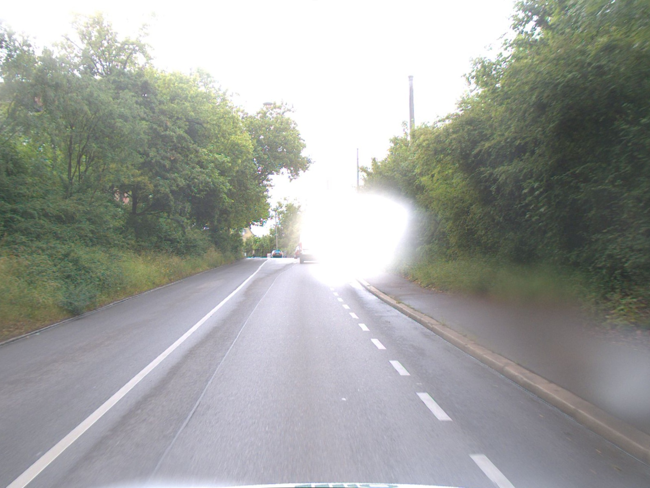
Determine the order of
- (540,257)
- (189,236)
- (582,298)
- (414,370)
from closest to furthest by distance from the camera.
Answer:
(414,370) → (582,298) → (540,257) → (189,236)

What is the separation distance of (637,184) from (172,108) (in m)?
27.8

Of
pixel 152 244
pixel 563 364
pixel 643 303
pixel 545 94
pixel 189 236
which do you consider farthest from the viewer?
pixel 189 236

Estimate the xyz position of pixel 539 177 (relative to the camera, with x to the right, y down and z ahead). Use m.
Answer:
(4.00, -1.18, 12.32)

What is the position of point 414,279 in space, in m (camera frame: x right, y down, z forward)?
(3.24, 1.25, 23.95)

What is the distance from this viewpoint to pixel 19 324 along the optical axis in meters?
12.7

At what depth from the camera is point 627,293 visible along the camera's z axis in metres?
10.9

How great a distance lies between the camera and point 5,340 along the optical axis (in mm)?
11576

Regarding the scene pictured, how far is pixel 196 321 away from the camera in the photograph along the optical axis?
1319 cm

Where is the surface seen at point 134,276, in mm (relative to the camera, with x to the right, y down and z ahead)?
(-6893, 1127, 23588)

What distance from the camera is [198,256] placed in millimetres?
40812

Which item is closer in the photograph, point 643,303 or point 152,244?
point 643,303

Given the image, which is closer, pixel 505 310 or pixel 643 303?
pixel 643 303

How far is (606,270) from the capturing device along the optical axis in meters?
10.8

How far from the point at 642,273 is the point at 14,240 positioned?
14678mm

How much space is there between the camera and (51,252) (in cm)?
1701

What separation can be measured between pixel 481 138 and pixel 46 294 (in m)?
10.4

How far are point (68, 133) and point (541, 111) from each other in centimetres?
1577

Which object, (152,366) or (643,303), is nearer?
(152,366)

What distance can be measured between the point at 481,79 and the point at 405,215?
653 inches

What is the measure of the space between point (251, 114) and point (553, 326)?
55.7 m

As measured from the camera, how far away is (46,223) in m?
18.0

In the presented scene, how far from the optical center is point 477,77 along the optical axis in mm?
12468
